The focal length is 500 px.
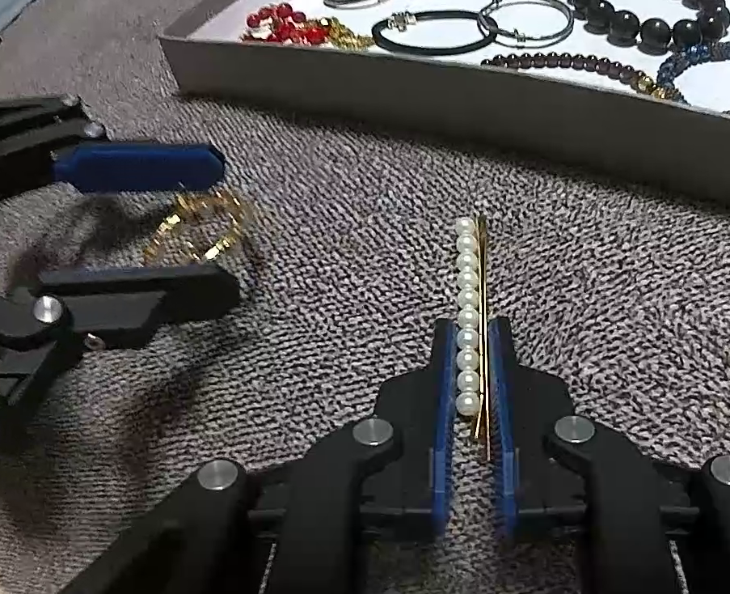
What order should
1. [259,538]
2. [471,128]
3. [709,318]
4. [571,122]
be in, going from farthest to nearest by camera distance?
[471,128]
[571,122]
[709,318]
[259,538]

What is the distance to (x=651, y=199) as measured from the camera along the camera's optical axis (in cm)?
12.8

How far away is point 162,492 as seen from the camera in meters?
0.131

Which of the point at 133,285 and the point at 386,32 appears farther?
the point at 386,32

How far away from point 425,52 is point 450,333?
0.144 metres

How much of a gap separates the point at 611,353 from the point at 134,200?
186 mm

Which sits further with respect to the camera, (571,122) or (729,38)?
(729,38)

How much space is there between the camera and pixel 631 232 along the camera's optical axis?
0.123 metres

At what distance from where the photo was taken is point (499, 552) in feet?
0.336

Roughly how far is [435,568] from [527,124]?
12.7 centimetres

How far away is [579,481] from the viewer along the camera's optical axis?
72 millimetres

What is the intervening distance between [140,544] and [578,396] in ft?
0.314

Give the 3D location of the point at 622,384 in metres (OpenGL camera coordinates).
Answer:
(0.059, -0.023, -0.106)

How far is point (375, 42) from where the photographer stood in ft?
0.712

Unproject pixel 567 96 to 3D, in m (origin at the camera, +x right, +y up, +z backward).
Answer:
(0.056, 0.055, -0.122)

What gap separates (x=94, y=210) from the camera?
7.81 inches

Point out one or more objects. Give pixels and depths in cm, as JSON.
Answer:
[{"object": "pearl hair pin", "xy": [470, 312], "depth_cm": 12.4}, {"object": "tray", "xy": [498, 114], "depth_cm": 14.3}]

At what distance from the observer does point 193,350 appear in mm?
149
